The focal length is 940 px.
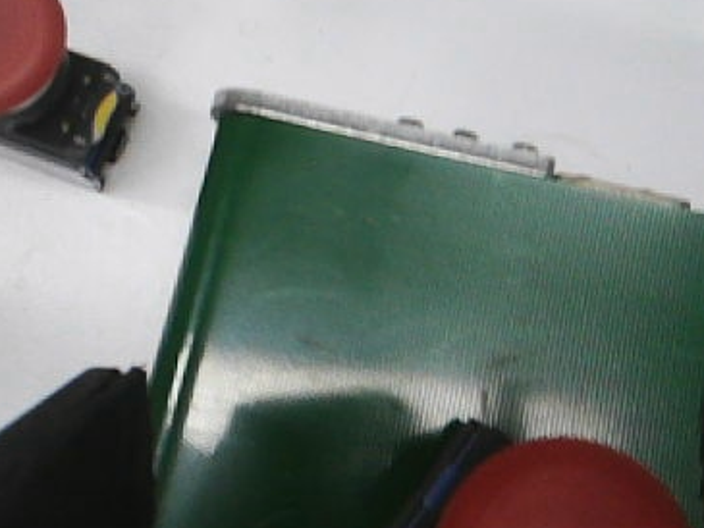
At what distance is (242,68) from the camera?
0.293 metres

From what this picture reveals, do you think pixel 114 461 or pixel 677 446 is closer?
pixel 114 461

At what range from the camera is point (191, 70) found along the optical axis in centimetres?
29.3

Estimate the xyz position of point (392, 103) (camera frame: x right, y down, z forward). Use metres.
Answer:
(0.012, -0.050, 0.290)

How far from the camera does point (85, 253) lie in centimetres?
28.4

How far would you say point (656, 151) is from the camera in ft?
0.940

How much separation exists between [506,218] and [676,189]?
0.097 metres

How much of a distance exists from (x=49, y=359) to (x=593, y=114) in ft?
0.580

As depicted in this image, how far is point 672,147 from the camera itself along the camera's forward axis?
28.7cm

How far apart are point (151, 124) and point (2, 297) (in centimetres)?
6.5

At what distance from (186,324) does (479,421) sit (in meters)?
0.068

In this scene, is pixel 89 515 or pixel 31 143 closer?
pixel 89 515

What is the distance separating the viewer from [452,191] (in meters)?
0.214

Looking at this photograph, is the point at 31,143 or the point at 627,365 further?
the point at 31,143

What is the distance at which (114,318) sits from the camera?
0.281 m

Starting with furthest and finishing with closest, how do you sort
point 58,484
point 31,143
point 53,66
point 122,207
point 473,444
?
1. point 122,207
2. point 31,143
3. point 53,66
4. point 473,444
5. point 58,484

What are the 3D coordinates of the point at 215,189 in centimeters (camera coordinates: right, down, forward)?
(-3.1, -1.7, 21.8)

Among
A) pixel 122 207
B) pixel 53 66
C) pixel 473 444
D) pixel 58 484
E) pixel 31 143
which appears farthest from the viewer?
pixel 122 207

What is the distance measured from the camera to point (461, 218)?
214 millimetres

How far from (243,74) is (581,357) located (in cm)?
14.3

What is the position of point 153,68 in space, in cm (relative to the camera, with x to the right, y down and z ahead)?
(-6.1, -6.0, 29.3)

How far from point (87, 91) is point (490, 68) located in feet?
0.394

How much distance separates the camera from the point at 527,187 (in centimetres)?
21.4
